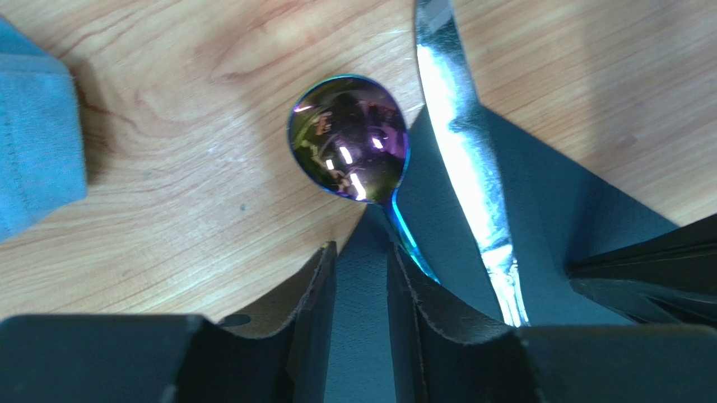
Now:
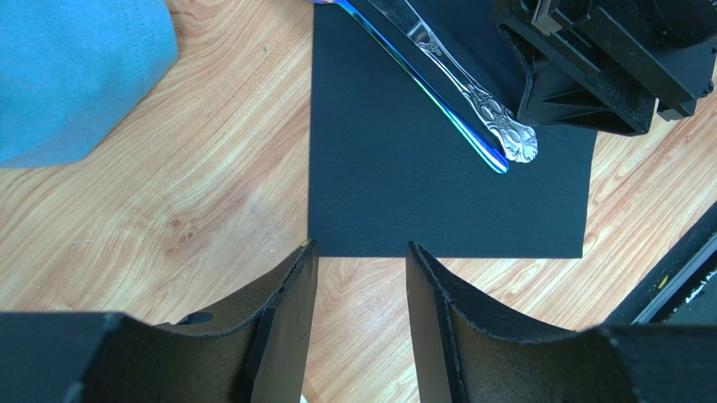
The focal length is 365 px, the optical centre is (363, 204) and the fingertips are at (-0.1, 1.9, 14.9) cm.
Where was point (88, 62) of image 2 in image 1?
out of view
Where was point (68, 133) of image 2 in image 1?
out of view
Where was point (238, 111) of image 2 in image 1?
[178, 277]
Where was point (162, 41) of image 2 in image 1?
[56, 183]
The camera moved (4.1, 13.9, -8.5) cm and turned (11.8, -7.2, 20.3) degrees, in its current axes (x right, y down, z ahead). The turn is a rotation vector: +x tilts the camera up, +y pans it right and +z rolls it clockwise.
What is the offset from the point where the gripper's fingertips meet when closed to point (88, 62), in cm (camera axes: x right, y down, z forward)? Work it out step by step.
Match in image 1: out of view, so can't triangulate
Estimated depth ≈ 18.8 cm
Right of the camera ≈ -14.4 cm
Down from the camera ≈ -7.5 cm
From the fingertips = (right, down, depth) − fingertips = (-14.4, -7.5, 18.8) − (-0.1, 1.9, 14.9) = (-14.3, -9.4, 3.9) cm
Would the fingertips close on that exact spot? no
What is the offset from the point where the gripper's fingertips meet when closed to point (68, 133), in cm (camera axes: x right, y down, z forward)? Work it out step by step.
Match in image 1: out of view, so can't triangulate
Estimated depth ≈ 19.8 cm
Right of the camera ≈ -16.3 cm
Down from the camera ≈ -3.9 cm
From the fingertips = (right, down, depth) − fingertips = (-16.3, -3.9, 19.8) − (-0.1, 1.9, 14.9) = (-16.2, -5.8, 4.9) cm
Would the fingertips close on that exact spot? no
